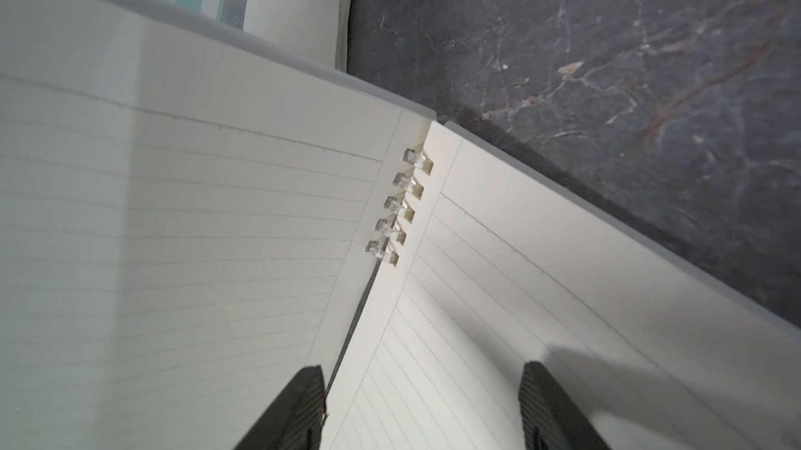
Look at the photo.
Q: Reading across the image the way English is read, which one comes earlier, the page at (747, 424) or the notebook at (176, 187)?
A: the notebook
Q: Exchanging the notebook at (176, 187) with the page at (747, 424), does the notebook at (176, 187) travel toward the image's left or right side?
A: right
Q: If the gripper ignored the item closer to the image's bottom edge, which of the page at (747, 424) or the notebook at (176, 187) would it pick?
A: the notebook
